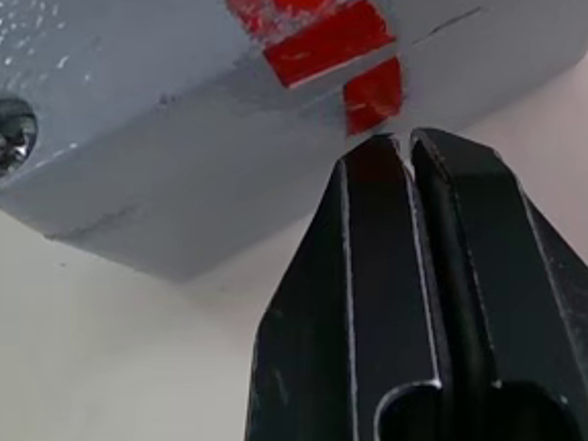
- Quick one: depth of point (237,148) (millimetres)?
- 90 millimetres.
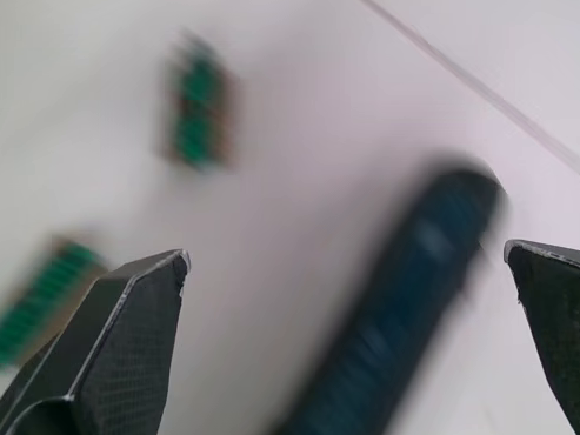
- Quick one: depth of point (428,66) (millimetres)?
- 202 millimetres.
